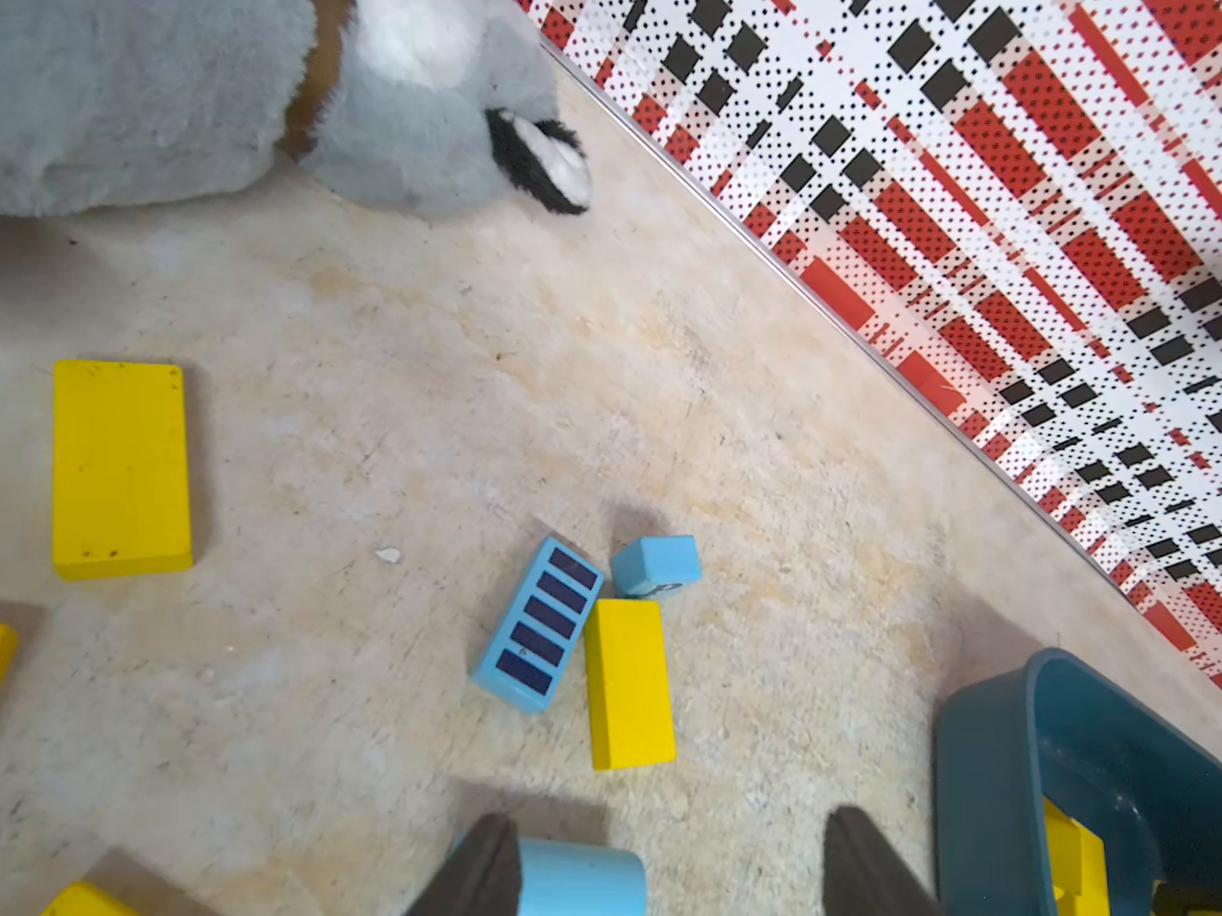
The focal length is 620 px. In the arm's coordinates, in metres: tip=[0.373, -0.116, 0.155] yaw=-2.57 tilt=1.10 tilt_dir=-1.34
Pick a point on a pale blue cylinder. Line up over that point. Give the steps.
Pale blue cylinder: at (581, 913)
Where the gripper would land: (415, 861)
Error right in the image ≈ 0.045 m
Error up in the image ≈ -0.013 m
Image right, in the arm's axes = (cos(yaw), sin(yaw)) = (cos(-2.57), sin(-2.57)) = (-0.841, -0.541)
Image up, in the arm's axes = (-sin(yaw), cos(yaw)) = (0.541, -0.841)
Move = error right × image right + error up × image up = 0.045 × (-0.841, -0.541) + (-0.013) × (0.541, -0.841) = (-0.045, -0.013) m
Goal = tip + move = (0.373, -0.116) + (-0.045, -0.013) = (0.328, -0.129) m
Length of the move = √((-0.045)² + (-0.013)²) = 0.047 m
Lined up already (within 0.02 m)? 0.047 ≥ 0.02, so no
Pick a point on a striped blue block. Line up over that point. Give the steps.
Striped blue block: at (538, 636)
Where the gripper would land: (415, 861)
Error right in the image ≈ 0.027 m
Error up in the image ≈ 0.070 m
Image right, in the arm's axes = (cos(yaw), sin(yaw)) = (cos(-2.57), sin(-2.57)) = (-0.841, -0.541)
Image up, in the arm's axes = (-sin(yaw), cos(yaw)) = (0.541, -0.841)
Move = error right × image right + error up × image up = 0.027 × (-0.841, -0.541) + 0.070 × (0.541, -0.841) = (0.015, -0.073) m
Goal = tip + move = (0.373, -0.116) + (0.015, -0.073) = (0.388, -0.189) m
Length of the move = √(0.015² + (-0.073)²) = 0.075 m
Lined up already (within 0.02 m)? 0.075 ≥ 0.02, so no
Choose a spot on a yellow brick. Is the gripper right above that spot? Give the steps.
Yellow brick: at (624, 631)
Where the gripper would land: (415, 861)
Error right in the image ≈ 0.063 m
Error up in the image ≈ 0.077 m
Image right, in the arm's axes = (cos(yaw), sin(yaw)) = (cos(-2.57), sin(-2.57)) = (-0.841, -0.541)
Image up, in the arm's axes = (-sin(yaw), cos(yaw)) = (0.541, -0.841)
Move = error right × image right + error up × image up = 0.063 × (-0.841, -0.541) + 0.077 × (0.541, -0.841) = (-0.011, -0.099) m
Goal = tip + move = (0.373, -0.116) + (-0.011, -0.099) = (0.362, -0.215) m
Length of the move = √((-0.011)² + (-0.099)²) = 0.100 m
Lined up (within 0.02 m)? 0.100 ≥ 0.02, so no
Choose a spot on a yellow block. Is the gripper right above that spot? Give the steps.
Yellow block: at (118, 404)
Where the gripper would land: (415, 861)
Error right in the image ≈ -0.114 m
Error up in the image ≈ 0.111 m
Image right, in the arm's axes = (cos(yaw), sin(yaw)) = (cos(-2.57), sin(-2.57)) = (-0.841, -0.541)
Image up, in the arm's axes = (-sin(yaw), cos(yaw)) = (0.541, -0.841)
Move = error right × image right + error up × image up = -0.114 × (-0.841, -0.541) + 0.111 × (0.541, -0.841) = (0.156, -0.032) m
Goal = tip + move = (0.373, -0.116) + (0.156, -0.032) = (0.529, -0.148) m
Length of the move = √(0.156² + (-0.032)²) = 0.159 m
Lined up (within 0.02 m)? 0.159 ≥ 0.02, so no
